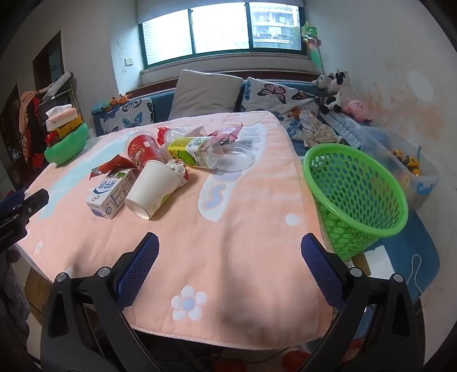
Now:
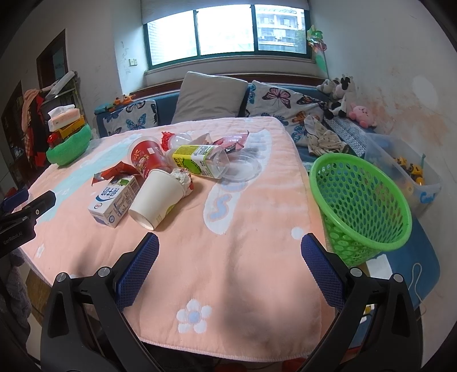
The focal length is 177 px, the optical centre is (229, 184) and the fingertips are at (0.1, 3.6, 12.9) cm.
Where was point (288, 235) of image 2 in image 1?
[282, 221]
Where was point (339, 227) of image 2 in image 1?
[334, 214]
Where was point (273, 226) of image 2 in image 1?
[267, 214]
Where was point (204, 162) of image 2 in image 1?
[198, 153]
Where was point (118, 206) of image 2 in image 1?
[115, 198]
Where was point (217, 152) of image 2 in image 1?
[211, 144]
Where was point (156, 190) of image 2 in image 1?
[152, 180]
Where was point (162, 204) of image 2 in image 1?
[157, 193]
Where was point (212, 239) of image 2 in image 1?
[206, 227]
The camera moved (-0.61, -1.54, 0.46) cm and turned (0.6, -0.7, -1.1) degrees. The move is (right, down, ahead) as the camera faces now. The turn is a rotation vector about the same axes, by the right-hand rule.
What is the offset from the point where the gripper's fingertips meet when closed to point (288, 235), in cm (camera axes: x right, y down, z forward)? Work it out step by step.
In image 1: (282, 221)
Lens distortion: too large to triangulate
Depth by eye ≈ 24.0 cm
Right of the camera ≈ 8.5 cm
Down from the camera ≈ 7.4 cm
From the fingertips = (right, down, depth) - fingertips = (8.5, 7.4, 24.0) - (0.1, 3.6, 12.9) = (8.4, 3.8, 11.1) cm
Would closing now pinch that exact spot? no
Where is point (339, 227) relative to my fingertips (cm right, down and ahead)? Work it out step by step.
In image 1: (334, 214)
Lens distortion: too large to triangulate
Depth by eye ≈ 22.5 cm
Right of the camera ≈ 16.7 cm
Down from the camera ≈ 6.6 cm
From the fingertips = (right, down, depth) - fingertips = (16.7, 6.6, 22.5) - (0.1, 3.6, 12.9) = (16.6, 3.0, 9.6) cm
Would closing now pinch that exact spot? no
